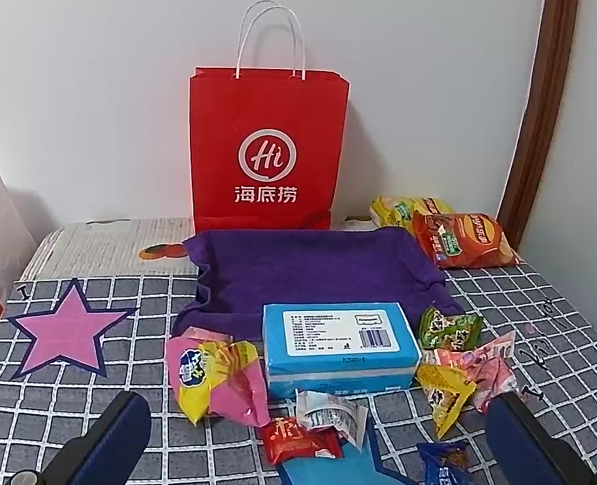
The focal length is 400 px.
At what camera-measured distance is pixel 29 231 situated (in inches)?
26.19

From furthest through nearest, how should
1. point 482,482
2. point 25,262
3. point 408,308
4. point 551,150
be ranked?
point 551,150 > point 25,262 > point 408,308 > point 482,482

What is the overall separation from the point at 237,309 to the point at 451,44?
2.022 ft

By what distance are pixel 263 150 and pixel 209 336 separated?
0.288m

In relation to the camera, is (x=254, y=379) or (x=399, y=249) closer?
(x=254, y=379)

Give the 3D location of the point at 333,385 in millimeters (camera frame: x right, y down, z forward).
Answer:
(35, 146, 388)

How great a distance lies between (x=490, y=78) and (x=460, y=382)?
650 mm

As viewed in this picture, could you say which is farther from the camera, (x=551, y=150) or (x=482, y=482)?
(x=551, y=150)

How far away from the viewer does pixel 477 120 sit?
75.6 centimetres

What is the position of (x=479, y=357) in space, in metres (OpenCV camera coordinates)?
(0.212, 0.132, 0.418)

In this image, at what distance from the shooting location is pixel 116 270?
0.562 m

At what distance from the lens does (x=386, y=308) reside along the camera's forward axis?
44.5 centimetres

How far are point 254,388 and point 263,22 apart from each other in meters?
0.551

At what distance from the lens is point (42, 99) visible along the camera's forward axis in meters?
0.559

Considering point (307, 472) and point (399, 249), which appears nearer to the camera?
point (307, 472)

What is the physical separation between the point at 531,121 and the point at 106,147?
33.78 inches

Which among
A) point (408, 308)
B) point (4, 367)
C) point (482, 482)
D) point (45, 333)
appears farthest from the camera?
point (408, 308)

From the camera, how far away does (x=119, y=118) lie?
24.24 inches

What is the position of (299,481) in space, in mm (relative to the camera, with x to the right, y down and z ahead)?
(-1, 206, 302)

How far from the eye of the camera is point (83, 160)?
2.085 ft

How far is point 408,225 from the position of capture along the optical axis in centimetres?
68.3

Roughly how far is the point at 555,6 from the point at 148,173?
2.903 feet

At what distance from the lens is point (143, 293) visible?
519mm
